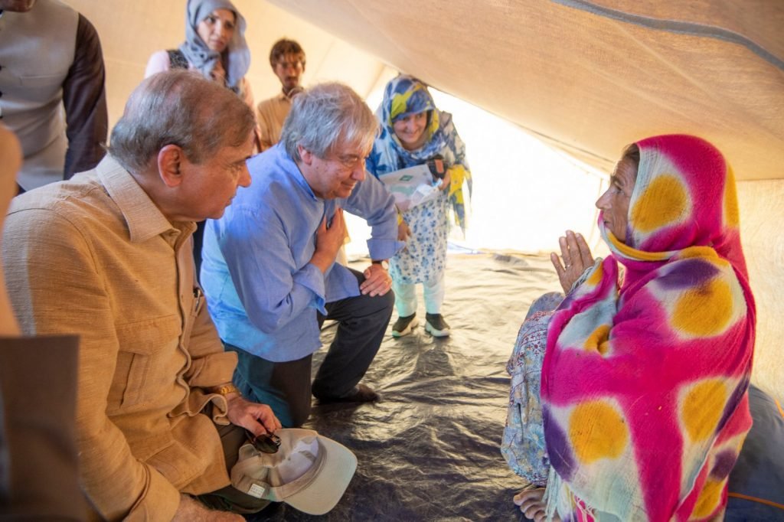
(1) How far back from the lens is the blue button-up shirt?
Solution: 206 cm.
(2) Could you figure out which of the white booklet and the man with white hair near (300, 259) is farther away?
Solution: The white booklet.
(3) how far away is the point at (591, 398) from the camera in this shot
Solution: 162 cm.
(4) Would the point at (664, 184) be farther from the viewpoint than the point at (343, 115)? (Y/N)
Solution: N.
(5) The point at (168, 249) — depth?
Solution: 166 cm.
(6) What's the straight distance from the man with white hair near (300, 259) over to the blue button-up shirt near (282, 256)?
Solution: 14 cm.
